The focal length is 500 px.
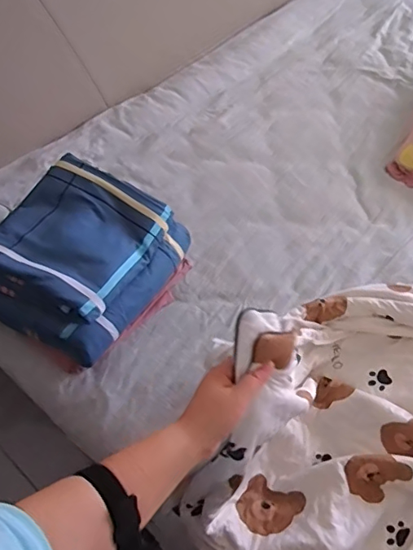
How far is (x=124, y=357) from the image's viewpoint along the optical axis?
3.328ft

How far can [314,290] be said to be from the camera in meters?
1.097

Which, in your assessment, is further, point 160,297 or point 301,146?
point 301,146

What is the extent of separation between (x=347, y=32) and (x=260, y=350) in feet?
4.886

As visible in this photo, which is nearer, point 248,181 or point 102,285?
point 102,285

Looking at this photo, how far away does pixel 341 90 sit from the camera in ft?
4.884

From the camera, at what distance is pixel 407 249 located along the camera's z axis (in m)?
1.149

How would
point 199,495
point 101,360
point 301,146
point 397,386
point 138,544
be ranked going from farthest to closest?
point 301,146 → point 101,360 → point 397,386 → point 199,495 → point 138,544

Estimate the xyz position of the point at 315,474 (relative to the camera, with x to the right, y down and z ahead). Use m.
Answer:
(0.188, 0.341, 0.844)

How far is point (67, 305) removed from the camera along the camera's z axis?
88.7 centimetres

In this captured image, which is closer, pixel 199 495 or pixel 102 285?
pixel 199 495

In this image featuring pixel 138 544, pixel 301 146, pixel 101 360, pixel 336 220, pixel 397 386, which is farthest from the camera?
pixel 301 146

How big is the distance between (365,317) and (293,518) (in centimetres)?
38.4

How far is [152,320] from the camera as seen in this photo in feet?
3.472

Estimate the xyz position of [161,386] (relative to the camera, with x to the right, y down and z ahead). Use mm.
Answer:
(-85, 219, 994)

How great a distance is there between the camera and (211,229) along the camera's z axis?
1.178m

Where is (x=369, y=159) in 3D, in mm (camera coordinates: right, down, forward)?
(454, -323, 1336)

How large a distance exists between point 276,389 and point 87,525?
0.243m

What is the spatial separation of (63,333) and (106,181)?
309mm

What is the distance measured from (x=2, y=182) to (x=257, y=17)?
971 millimetres

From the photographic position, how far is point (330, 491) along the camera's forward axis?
2.692ft

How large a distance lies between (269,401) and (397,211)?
84.2cm

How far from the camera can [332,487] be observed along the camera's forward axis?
0.825 metres
